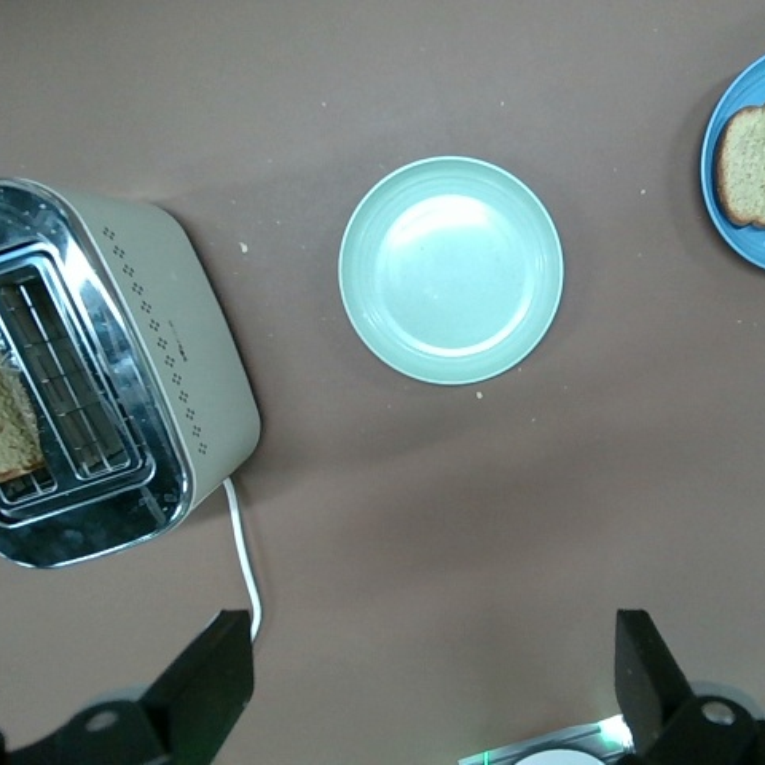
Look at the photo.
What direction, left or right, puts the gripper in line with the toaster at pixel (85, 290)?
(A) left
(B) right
(A)
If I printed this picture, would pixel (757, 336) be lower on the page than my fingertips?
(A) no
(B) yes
(A)
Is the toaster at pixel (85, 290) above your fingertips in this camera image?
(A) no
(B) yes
(B)
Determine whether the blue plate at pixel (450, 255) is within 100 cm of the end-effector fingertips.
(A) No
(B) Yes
(B)
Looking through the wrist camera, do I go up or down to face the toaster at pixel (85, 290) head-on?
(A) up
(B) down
(A)
